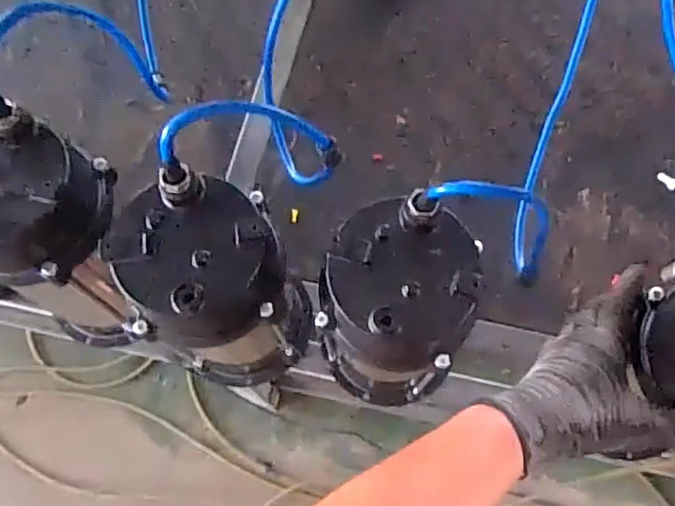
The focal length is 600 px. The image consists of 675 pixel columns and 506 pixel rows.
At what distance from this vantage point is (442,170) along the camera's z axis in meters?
0.73

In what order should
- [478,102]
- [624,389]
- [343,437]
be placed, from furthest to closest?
[343,437] > [478,102] > [624,389]

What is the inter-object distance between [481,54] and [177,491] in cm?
113.7

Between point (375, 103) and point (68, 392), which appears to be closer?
point (375, 103)

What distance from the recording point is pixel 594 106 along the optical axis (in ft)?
2.45

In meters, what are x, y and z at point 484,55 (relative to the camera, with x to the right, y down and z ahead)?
(0.194, -0.261, 0.785)

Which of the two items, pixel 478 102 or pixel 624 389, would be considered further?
pixel 478 102

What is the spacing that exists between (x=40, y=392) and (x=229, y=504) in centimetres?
50.2

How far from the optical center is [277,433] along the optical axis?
1.37 metres

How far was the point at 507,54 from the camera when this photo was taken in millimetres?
783

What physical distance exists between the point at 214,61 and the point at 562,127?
1.473 feet

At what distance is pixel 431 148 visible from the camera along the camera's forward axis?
29.16 inches

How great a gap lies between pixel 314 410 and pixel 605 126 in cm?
85.9

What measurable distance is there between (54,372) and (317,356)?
91.0 centimetres

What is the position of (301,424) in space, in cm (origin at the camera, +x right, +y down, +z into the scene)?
(-7.8, 38.0, 133.8)

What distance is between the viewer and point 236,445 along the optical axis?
137.5 cm

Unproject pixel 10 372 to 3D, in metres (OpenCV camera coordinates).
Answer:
(-0.694, 0.254, 1.306)

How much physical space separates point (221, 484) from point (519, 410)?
1.14 meters

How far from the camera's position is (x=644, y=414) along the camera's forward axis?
41.5 cm

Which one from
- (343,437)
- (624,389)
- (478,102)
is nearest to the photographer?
(624,389)

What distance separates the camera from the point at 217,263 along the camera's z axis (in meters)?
0.43

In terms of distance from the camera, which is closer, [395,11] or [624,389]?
[624,389]

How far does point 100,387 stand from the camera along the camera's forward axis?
4.435 feet
